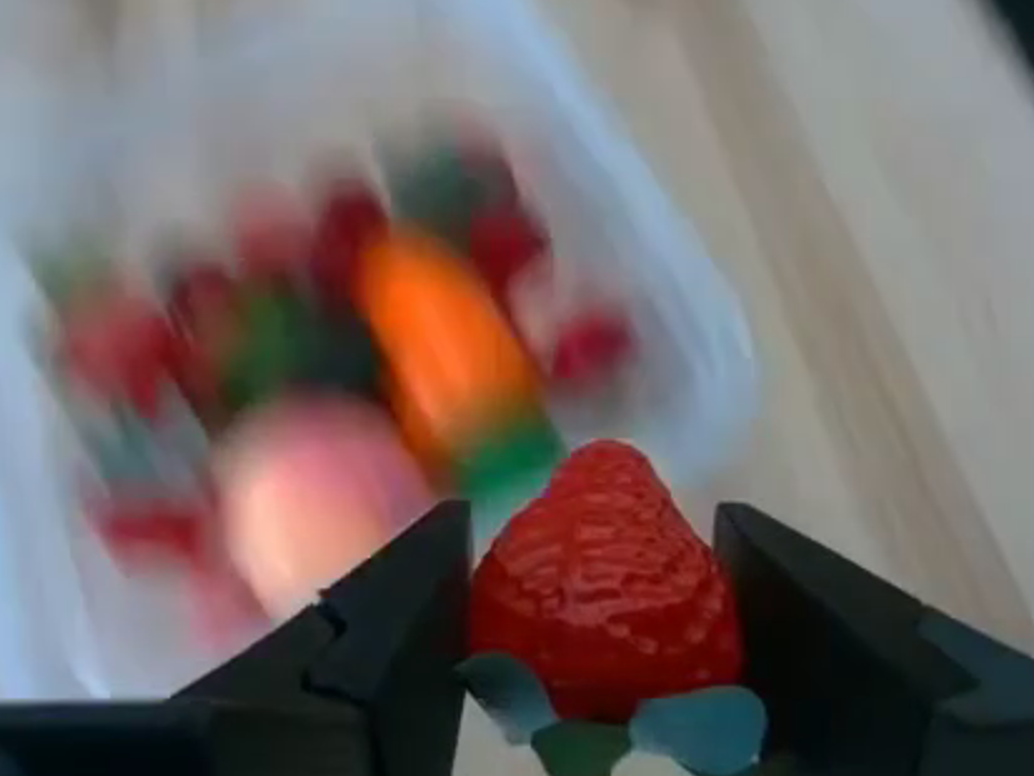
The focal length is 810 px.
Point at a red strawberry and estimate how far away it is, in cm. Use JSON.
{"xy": [602, 592], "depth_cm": 8.1}
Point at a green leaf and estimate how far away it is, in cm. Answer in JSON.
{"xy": [702, 727], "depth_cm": 7.7}
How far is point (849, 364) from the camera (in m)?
0.223
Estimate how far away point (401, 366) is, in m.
0.206
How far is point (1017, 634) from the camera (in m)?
0.192
